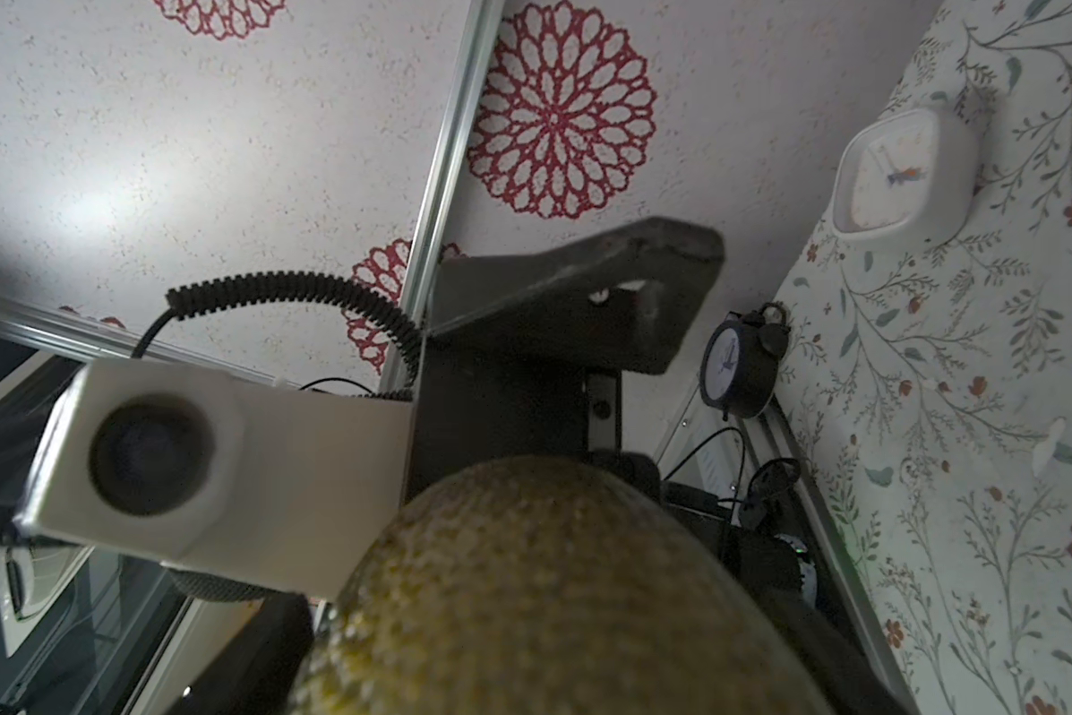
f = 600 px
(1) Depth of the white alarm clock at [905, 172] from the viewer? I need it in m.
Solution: 0.425
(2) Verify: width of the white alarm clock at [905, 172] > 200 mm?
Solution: No
